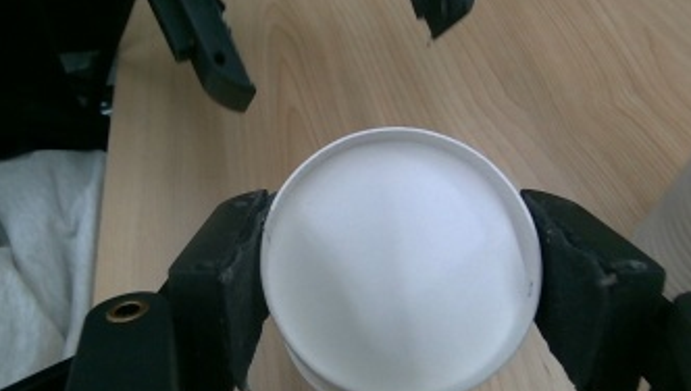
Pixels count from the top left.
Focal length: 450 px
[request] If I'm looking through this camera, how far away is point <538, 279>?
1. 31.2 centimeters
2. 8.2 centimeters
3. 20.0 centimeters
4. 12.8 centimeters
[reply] 2.
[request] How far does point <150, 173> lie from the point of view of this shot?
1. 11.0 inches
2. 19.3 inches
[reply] 1.
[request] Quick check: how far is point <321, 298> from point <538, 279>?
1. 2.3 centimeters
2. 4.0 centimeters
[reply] 2.
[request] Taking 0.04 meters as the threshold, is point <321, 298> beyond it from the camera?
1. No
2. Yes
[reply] 2.
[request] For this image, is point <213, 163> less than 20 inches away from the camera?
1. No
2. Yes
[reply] 2.
